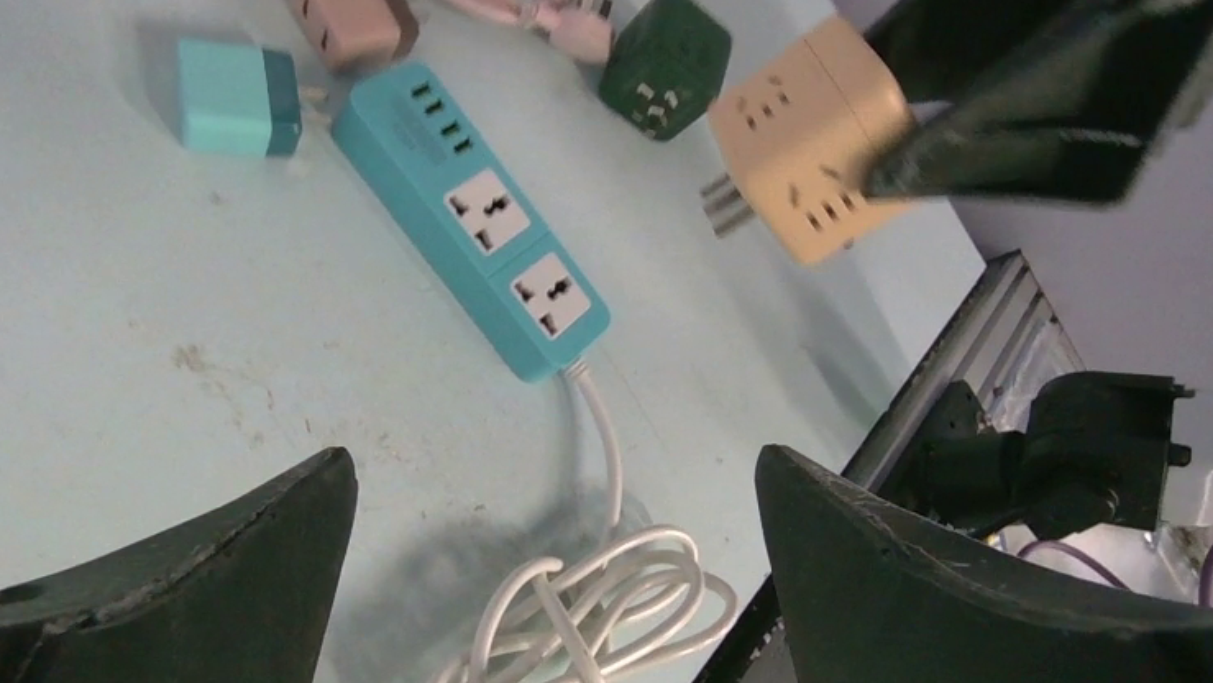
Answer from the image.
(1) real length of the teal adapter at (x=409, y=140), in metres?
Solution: 0.158 metres
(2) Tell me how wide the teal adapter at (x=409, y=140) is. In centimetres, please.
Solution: 5.7 centimetres
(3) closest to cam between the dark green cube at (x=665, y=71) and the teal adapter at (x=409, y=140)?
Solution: the teal adapter
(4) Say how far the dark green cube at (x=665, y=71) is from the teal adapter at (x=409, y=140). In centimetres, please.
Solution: 16.4 centimetres
